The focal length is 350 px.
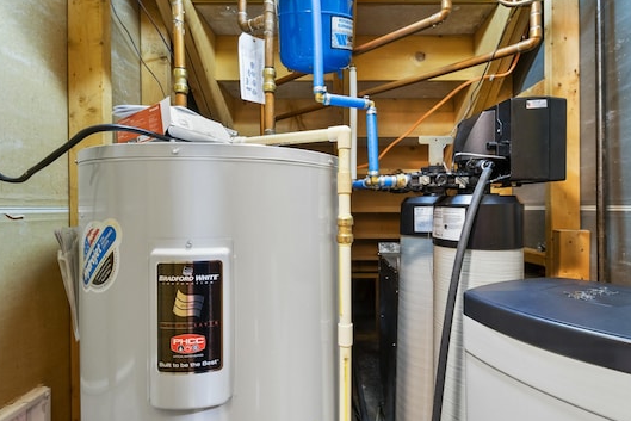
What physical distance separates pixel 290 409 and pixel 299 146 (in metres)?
1.63

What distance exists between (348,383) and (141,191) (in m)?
0.59

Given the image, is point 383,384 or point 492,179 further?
point 383,384

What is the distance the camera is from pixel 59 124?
3.48 ft

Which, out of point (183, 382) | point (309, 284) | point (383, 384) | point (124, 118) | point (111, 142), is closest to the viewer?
point (183, 382)

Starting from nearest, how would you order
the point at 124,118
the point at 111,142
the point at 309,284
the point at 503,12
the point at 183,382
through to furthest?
1. the point at 183,382
2. the point at 309,284
3. the point at 124,118
4. the point at 111,142
5. the point at 503,12

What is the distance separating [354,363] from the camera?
2.16 m

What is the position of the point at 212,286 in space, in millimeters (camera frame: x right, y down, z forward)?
(-172, 130, 601)

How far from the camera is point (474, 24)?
162cm

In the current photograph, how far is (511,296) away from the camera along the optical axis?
2.02 ft

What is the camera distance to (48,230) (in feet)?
3.26

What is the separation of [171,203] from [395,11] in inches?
55.9

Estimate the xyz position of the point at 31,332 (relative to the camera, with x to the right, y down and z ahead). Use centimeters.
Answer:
(-74, 32, 95)

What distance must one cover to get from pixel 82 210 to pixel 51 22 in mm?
706

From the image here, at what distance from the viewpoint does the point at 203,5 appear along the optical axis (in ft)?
5.05

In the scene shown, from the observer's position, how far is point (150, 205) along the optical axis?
614 millimetres

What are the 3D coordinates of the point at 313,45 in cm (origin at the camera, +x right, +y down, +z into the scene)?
(-1, -56, 122)

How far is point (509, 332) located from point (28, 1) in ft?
4.43

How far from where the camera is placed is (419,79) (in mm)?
1582

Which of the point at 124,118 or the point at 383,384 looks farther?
the point at 383,384

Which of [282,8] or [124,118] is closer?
[124,118]

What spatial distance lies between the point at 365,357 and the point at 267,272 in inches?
85.9

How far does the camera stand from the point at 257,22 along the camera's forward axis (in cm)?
137
